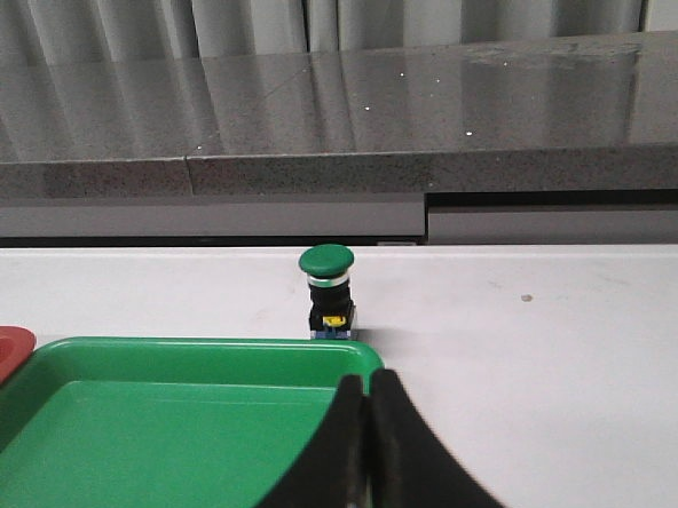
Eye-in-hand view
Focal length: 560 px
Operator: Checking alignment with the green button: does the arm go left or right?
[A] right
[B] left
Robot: [B] left
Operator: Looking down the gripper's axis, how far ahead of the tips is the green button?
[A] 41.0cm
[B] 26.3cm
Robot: [B] 26.3cm
